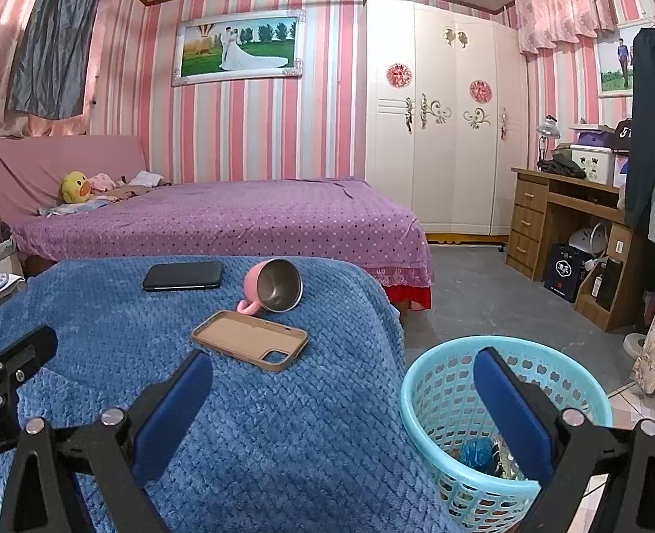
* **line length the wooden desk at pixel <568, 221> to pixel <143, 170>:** 3.7 meters
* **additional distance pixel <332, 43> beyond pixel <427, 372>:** 2.2 meters
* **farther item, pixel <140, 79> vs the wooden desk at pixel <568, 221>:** pixel <140, 79>
